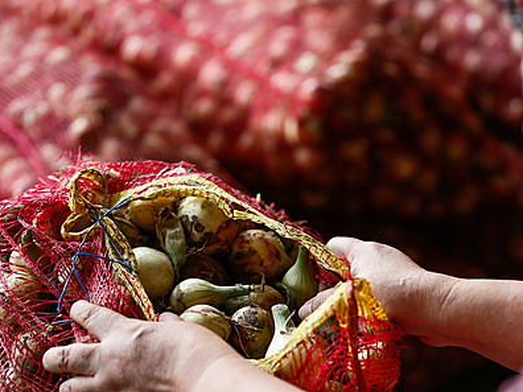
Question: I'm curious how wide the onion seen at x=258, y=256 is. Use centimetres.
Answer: Approximately 5.0 cm.

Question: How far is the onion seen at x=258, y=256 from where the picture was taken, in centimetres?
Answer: Approximately 99.5 cm.

